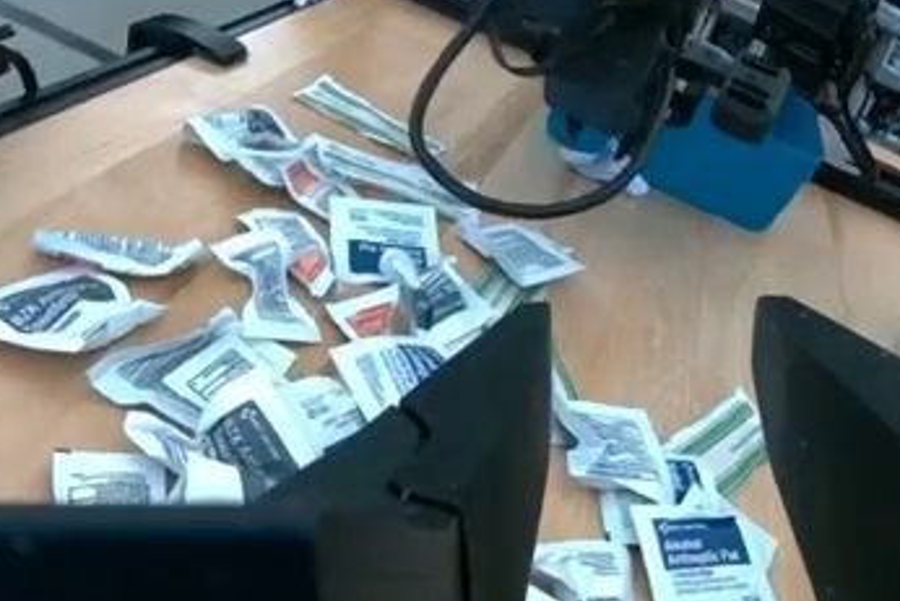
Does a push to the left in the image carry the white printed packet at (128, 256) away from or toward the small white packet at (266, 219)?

Away from.

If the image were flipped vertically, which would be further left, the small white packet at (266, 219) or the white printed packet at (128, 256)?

The white printed packet.

